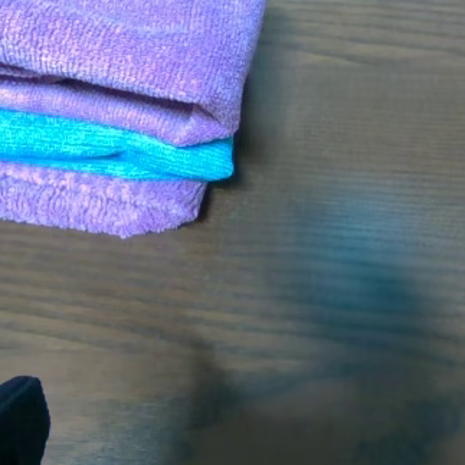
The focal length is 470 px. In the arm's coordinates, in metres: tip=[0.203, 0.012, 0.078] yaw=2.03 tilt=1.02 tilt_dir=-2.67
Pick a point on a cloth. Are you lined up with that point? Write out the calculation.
Cloth: at (115, 49)
Spot straight below the gripper: (252, 455)
Offset right in the image ≈ -0.048 m
Offset up in the image ≈ 0.117 m
Image right, in the arm's axes = (cos(yaw), sin(yaw)) = (cos(2.03), sin(2.03)) = (-0.443, 0.896)
Image up, in the arm's axes = (-sin(yaw), cos(yaw)) = (-0.896, -0.443)
Move = offset right · image right + offset up · image up = -0.048 · (-0.443, 0.896) + 0.117 · (-0.896, -0.443) = (-0.084, -0.095) m
Goal = tip + move = (0.203, 0.012) + (-0.084, -0.095) = (0.119, -0.083) m
Length of the move = √((-0.084)² + (-0.095)²) = 0.127 m
Lined up (within 0.02 m)? 0.127 ≥ 0.02, so no
